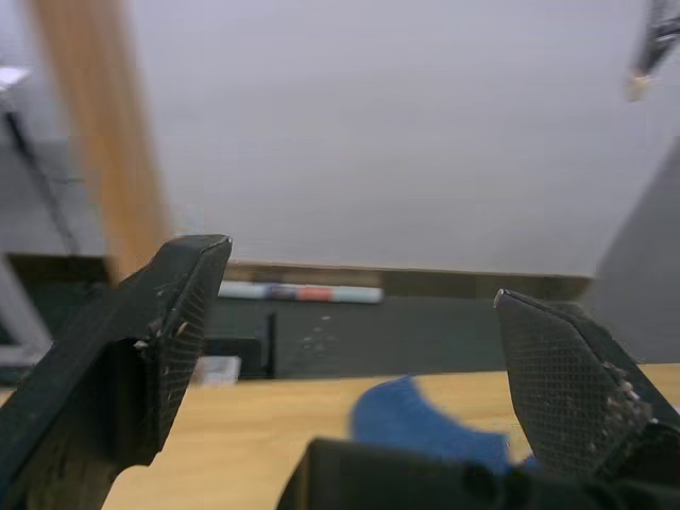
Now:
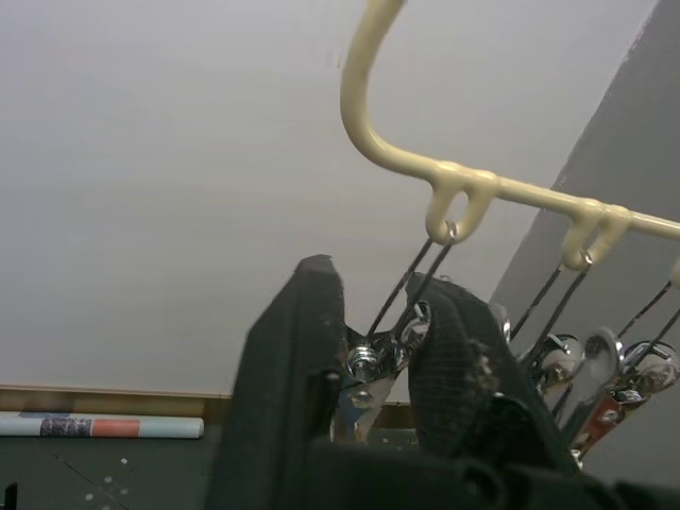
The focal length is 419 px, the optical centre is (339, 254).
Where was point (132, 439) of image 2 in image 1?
[327, 303]
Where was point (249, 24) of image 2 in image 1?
out of view
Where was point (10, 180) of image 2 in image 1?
[232, 92]
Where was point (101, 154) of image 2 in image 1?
[292, 59]
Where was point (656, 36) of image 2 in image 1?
out of view
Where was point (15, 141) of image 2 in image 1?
[233, 59]
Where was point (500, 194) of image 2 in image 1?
out of view
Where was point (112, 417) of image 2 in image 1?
[312, 285]
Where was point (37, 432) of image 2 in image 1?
[262, 297]
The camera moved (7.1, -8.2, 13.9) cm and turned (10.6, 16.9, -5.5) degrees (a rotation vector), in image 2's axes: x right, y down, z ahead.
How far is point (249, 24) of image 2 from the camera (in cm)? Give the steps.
In image 1: out of view, so can't triangulate
Depth by eye ≈ 58.2 cm
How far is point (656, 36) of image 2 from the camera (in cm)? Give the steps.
In image 1: out of view, so can't triangulate
Depth by eye ≈ 66.8 cm
